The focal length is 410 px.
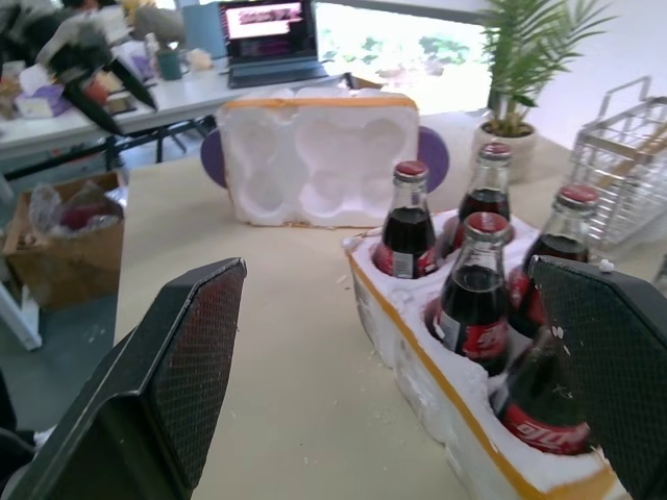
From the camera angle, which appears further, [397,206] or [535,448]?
[397,206]

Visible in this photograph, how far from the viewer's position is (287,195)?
56.2 centimetres

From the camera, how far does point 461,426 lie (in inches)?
10.37

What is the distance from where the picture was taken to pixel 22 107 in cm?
118.4

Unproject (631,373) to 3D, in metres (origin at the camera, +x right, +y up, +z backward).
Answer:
(0.050, -0.020, -0.067)

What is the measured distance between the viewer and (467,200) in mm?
378

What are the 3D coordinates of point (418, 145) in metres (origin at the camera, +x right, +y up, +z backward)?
(0.123, 0.143, -0.567)

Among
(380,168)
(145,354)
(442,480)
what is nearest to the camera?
(145,354)

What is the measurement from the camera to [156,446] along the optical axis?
61 millimetres

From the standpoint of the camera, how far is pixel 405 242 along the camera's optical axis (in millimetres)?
348

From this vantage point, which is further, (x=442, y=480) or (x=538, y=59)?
(x=538, y=59)

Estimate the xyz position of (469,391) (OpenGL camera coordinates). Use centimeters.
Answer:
(8.8, -9.0, -25.7)

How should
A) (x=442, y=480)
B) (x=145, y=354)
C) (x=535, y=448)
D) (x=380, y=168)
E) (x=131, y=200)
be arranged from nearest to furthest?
(x=145, y=354)
(x=535, y=448)
(x=442, y=480)
(x=380, y=168)
(x=131, y=200)

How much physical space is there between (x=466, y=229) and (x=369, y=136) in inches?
10.66

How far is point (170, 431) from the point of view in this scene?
61 millimetres

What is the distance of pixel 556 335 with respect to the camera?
0.297 feet

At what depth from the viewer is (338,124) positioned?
1.634 ft

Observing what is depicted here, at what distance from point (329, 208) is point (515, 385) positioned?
38.0 cm

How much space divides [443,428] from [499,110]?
52.5 cm

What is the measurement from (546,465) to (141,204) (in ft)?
2.22

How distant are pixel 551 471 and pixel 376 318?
0.587 feet

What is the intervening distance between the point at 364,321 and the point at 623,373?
349mm

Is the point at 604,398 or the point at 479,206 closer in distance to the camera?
the point at 604,398
